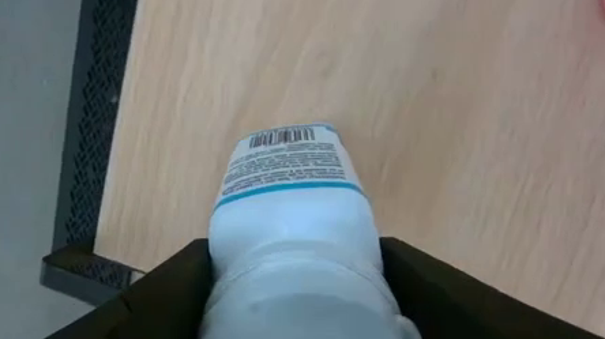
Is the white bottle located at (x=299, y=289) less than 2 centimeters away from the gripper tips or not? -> nope
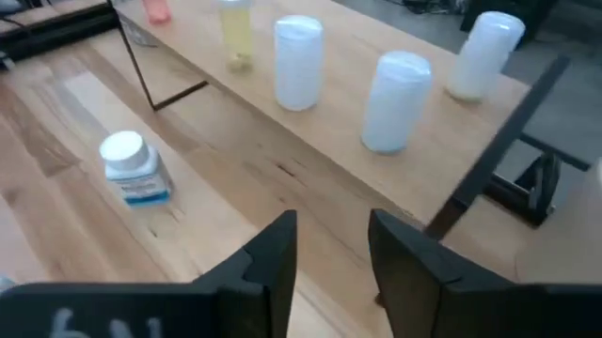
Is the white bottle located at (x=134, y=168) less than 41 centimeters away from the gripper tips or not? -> yep
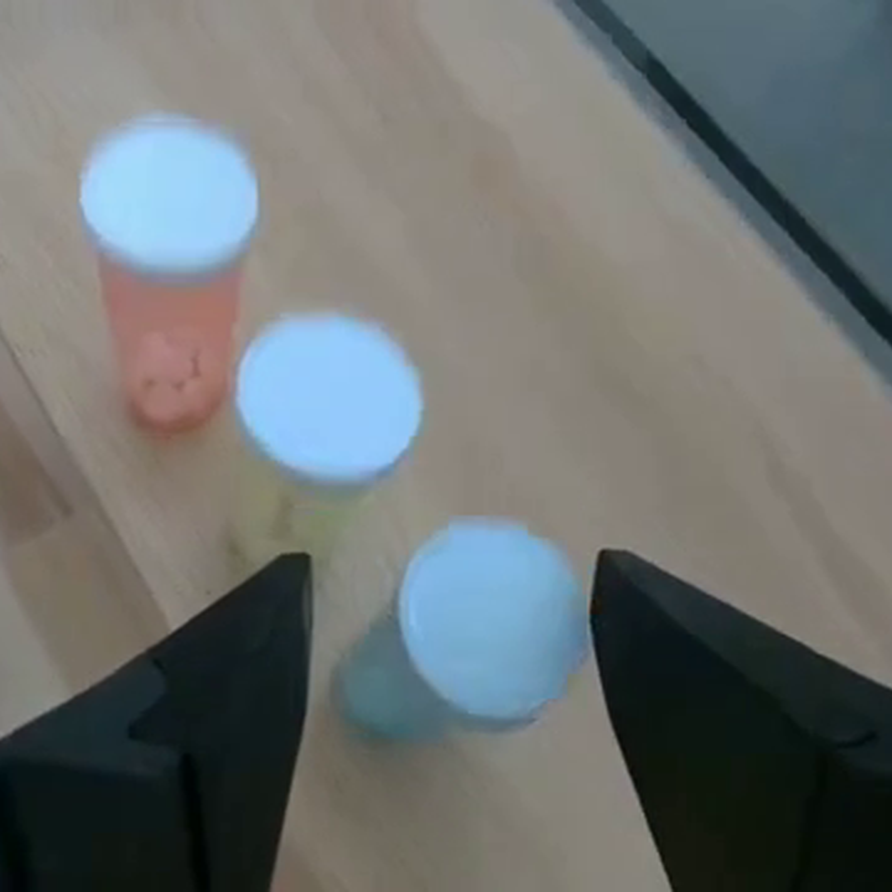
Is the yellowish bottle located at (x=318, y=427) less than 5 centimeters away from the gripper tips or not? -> yep
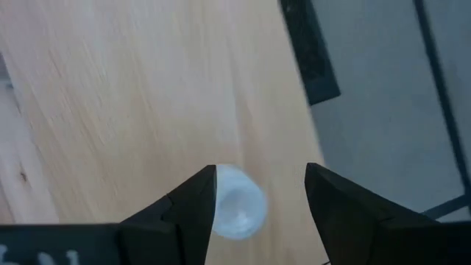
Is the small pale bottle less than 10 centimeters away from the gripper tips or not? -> yep
